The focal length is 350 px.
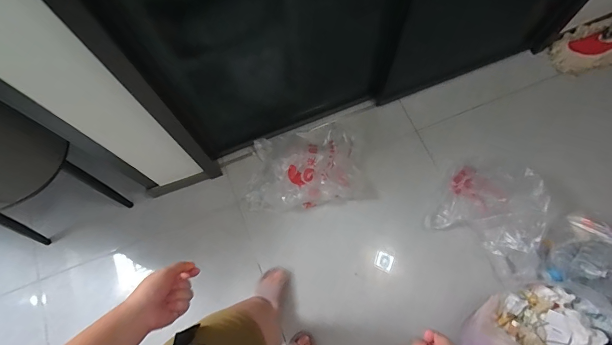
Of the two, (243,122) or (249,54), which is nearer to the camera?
(249,54)

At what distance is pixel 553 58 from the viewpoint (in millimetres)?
1528

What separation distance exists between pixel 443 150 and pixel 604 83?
3.190ft

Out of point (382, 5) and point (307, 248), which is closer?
point (382, 5)

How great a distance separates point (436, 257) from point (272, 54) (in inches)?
37.29

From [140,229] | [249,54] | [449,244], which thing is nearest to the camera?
[249,54]

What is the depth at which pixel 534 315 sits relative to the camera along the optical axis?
1020 millimetres

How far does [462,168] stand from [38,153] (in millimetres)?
1419

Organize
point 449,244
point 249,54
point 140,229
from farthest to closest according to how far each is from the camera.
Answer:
point 140,229
point 449,244
point 249,54

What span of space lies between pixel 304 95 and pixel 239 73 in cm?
29.5

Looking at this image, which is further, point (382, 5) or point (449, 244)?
point (449, 244)

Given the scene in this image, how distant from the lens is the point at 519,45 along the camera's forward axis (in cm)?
153.6

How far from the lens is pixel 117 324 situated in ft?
1.483

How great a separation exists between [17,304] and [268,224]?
0.998 m

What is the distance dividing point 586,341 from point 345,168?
2.853 ft

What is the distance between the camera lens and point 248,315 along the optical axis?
2.248 ft

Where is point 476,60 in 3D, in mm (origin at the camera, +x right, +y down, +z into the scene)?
(738, -484, 1522)

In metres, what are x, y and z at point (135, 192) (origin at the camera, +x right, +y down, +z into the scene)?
(-0.676, 0.079, 1.394)

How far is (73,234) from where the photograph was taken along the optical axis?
138.8 centimetres

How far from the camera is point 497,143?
139.7 centimetres

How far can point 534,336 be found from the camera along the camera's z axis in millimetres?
1010

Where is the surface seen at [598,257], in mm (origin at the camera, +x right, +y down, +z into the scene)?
(919, 267, 1107)

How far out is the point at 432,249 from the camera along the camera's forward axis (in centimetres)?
133.0
